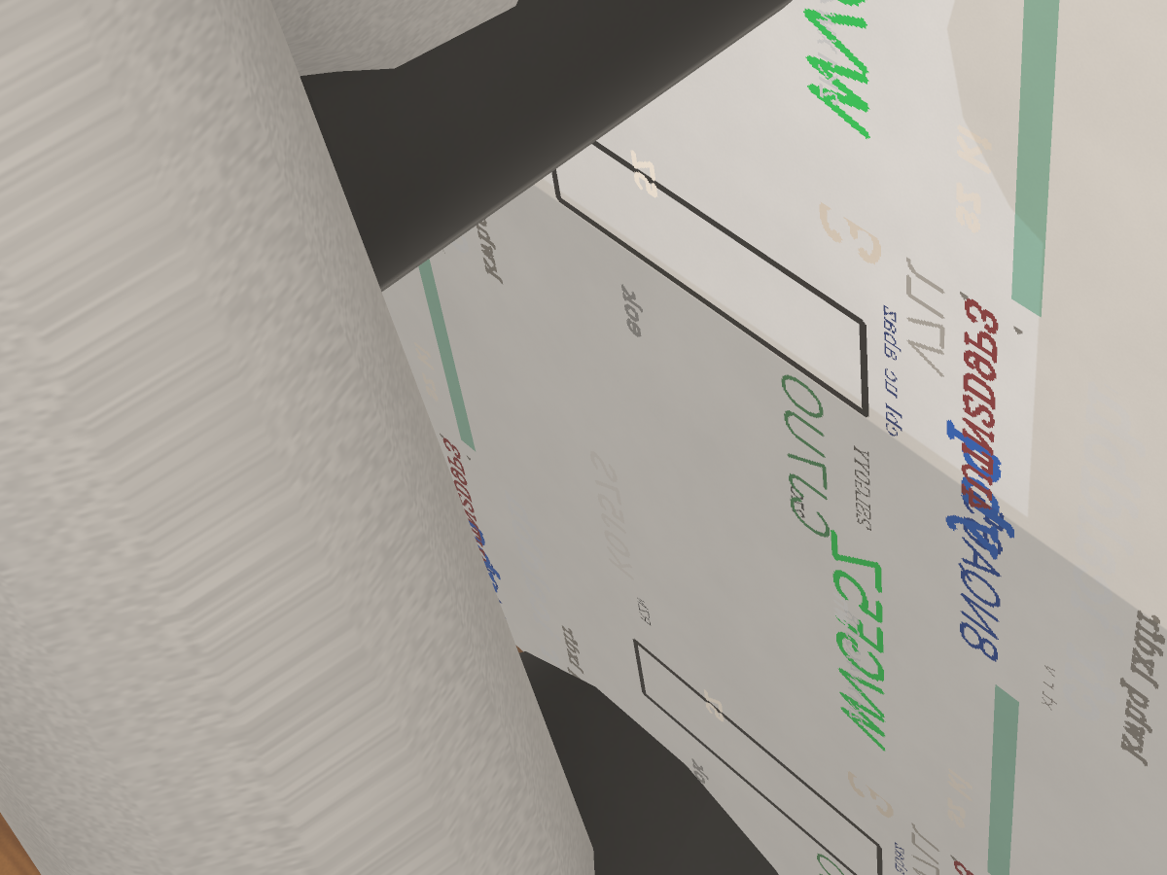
<question>How far is point (60, 500) from where the picture was taken in millimeters? No need to be exact. Reply in plain English.</question>
<answer>It's about 213 mm away.</answer>
<question>Say the depth of point (512, 112). (in millimeters) No need to be exact. Reply in plain English.</question>
<answer>Depth: 300 mm.</answer>
<question>Checking: how far is point (123, 728) from point (448, 429) in millimeters? No need to be exact. Reply in plain English.</question>
<answer>Estimated: 874 mm.</answer>
